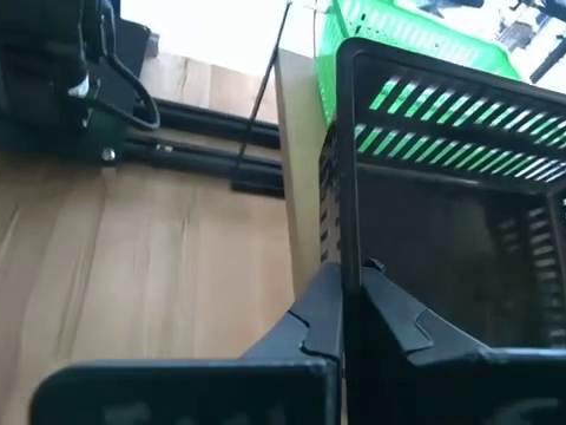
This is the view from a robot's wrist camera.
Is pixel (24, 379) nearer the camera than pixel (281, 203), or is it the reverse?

pixel (24, 379)

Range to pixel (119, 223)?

12.7 inches

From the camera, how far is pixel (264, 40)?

22.2 inches

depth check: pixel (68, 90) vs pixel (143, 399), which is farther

pixel (68, 90)

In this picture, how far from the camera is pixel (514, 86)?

5.7 inches

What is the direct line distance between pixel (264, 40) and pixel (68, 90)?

13.2 inches

